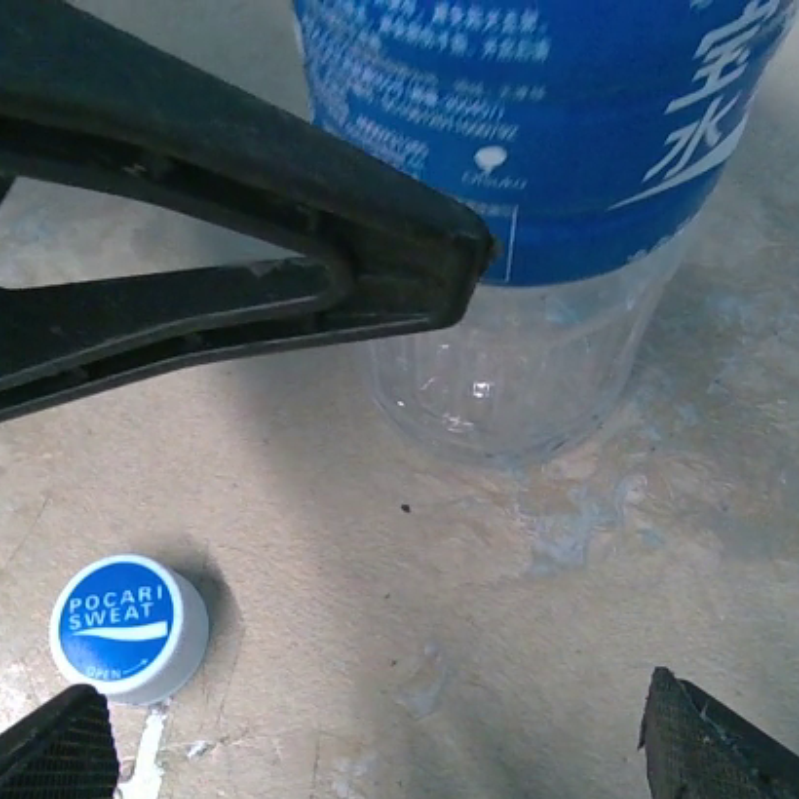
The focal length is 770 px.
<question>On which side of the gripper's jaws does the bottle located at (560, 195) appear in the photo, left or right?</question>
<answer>right</answer>
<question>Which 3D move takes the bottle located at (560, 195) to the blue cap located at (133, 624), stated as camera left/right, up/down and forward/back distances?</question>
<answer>0.069 meters left, 0.063 meters down, 0.067 meters forward</answer>
